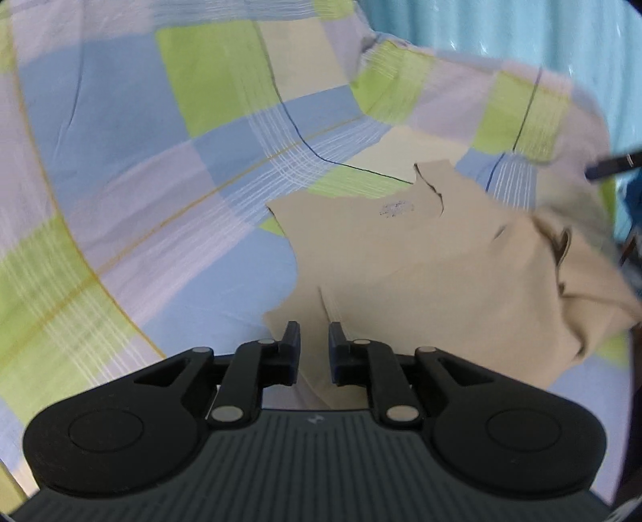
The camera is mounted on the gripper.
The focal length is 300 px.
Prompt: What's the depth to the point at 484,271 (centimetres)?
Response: The depth is 23.9 centimetres.

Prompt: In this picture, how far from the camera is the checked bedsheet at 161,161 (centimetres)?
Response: Somewhere near 27.1 centimetres.

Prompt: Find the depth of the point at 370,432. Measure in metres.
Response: Close to 0.054 metres.

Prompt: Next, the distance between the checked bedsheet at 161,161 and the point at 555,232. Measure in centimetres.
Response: I get 41.7 centimetres.

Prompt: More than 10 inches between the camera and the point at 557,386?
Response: no

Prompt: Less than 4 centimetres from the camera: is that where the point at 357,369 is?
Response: no

